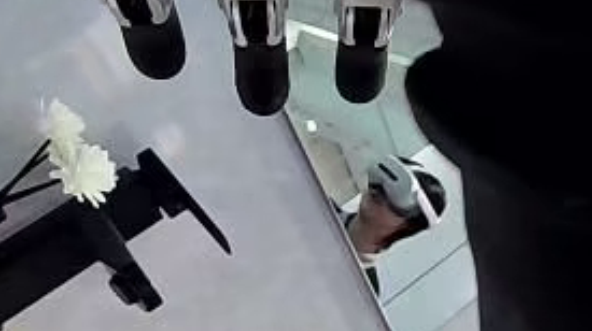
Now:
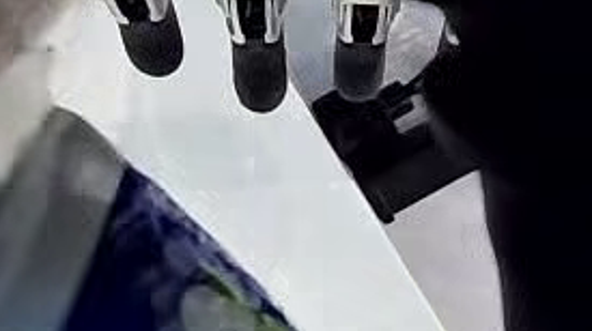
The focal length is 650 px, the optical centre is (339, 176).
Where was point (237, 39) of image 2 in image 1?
on the gripper
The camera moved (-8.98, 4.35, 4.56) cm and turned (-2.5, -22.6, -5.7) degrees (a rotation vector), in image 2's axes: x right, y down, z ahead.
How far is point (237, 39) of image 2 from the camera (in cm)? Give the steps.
In image 1: it moves with the camera, so can't triangulate
Depth ≈ 17.2 cm
